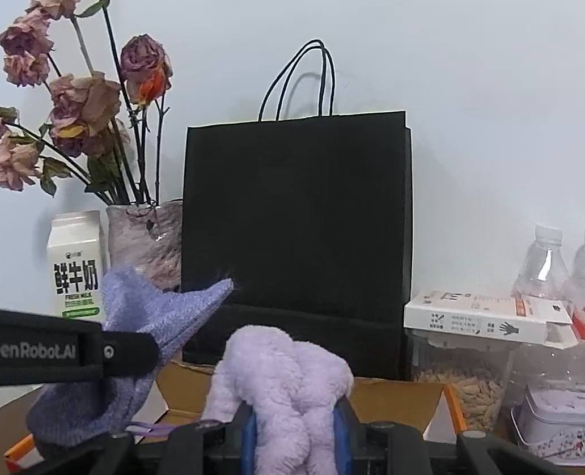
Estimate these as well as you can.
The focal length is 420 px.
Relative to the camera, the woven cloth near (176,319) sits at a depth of 20.2 centimetres.
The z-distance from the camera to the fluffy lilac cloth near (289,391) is 12.0 centimetres.
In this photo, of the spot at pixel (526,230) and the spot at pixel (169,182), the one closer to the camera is the spot at pixel (526,230).
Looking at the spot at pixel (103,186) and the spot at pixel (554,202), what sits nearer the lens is the spot at pixel (554,202).
